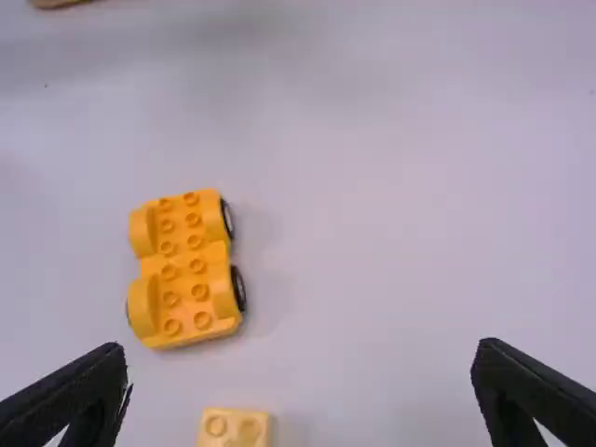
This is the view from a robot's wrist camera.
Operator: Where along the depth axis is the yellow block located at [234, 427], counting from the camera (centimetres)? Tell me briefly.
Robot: Maybe 16.8 cm.
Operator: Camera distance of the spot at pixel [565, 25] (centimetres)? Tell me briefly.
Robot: Roughly 33.9 cm from the viewpoint.
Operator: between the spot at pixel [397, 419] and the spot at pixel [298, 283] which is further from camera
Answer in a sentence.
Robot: The spot at pixel [298, 283] lies farther out.
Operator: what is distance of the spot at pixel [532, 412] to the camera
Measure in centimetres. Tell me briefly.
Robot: 7.2 cm.
